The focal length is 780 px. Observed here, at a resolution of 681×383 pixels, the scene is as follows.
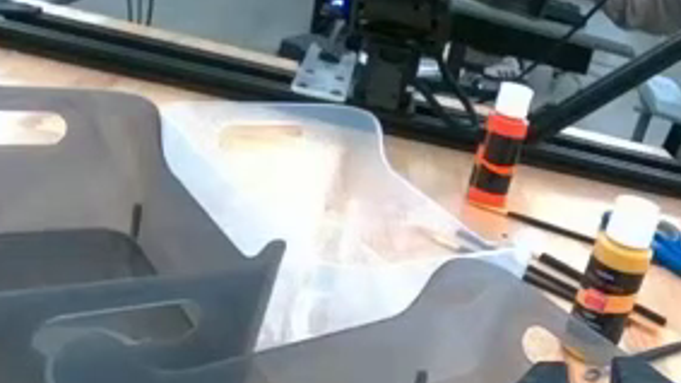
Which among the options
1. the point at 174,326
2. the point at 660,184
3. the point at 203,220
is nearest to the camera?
the point at 174,326

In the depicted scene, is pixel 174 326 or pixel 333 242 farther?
pixel 333 242

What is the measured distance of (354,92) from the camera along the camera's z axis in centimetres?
76.7

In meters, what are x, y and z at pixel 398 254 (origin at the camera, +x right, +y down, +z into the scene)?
(0.040, 0.043, 0.538)

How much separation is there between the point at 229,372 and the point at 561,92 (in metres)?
0.620

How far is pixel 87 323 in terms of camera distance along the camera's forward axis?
1.007 ft

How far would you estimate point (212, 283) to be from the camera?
0.333 metres

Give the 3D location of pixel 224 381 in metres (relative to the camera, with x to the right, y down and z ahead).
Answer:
(-0.045, 0.076, 0.322)

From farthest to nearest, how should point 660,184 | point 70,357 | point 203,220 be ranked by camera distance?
point 660,184 > point 203,220 > point 70,357

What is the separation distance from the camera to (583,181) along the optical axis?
790 mm

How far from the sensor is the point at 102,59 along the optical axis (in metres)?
0.817

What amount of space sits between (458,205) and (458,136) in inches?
6.21

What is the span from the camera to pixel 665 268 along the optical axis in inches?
24.47

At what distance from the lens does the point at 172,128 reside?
0.472m

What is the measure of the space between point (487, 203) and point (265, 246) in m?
0.318

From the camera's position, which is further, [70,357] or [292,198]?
[292,198]

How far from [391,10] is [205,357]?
43.7cm

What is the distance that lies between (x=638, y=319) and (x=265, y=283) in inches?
11.94

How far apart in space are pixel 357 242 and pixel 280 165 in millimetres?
80

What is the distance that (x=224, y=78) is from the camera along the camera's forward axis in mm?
819

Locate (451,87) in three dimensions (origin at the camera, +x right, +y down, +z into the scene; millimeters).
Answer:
(116, -107, 816)

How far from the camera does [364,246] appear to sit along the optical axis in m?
0.541
